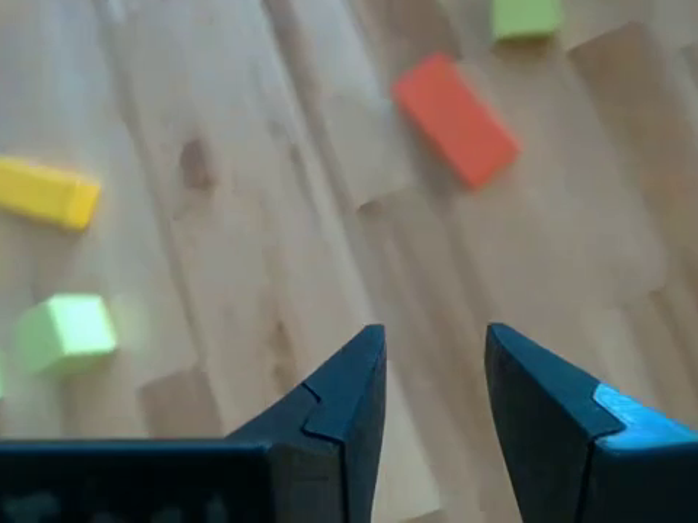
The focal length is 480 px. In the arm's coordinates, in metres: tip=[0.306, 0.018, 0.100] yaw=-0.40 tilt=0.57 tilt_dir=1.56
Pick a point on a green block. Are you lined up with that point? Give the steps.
Green block: pixel (64, 334)
Going straight down, the gripper lands at: (475, 343)
Gap right in the image: about -0.191 m
Gap up in the image: about 0.003 m
Image right, in the arm's axes = (cos(yaw), sin(yaw)) = (cos(-0.40), sin(-0.40)) = (0.921, -0.389)
Image up, in the arm's axes = (-sin(yaw), cos(yaw)) = (0.389, 0.921)
Move = gap right * image right + gap up * image up = -0.191 * (0.921, -0.389) + 0.003 * (0.389, 0.921) = (-0.175, 0.077) m
Target = tip + move = (0.306, 0.018) + (-0.175, 0.077) = (0.131, 0.095) m
Distance to move = sqrt((-0.175)^2 + 0.077^2) = 0.191 m
Lined up (within 0.02 m)? 0.191 >= 0.02, so no
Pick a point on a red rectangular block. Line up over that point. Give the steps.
Red rectangular block: pixel (436, 99)
Going straight down, the gripper lands at: (475, 343)
Gap right in the image: about -0.014 m
Gap up in the image: about 0.111 m
Image right, in the arm's axes = (cos(yaw), sin(yaw)) = (cos(-0.40), sin(-0.40)) = (0.921, -0.389)
Image up, in the arm's axes = (-sin(yaw), cos(yaw)) = (0.389, 0.921)
Move = gap right * image right + gap up * image up = -0.014 * (0.921, -0.389) + 0.111 * (0.389, 0.921) = (0.030, 0.108) m
Target = tip + move = (0.306, 0.018) + (0.030, 0.108) = (0.336, 0.126) m
Distance to move = sqrt(0.030^2 + 0.108^2) = 0.112 m
Lined up before the move (within 0.02 m)? 0.112 >= 0.02, so no
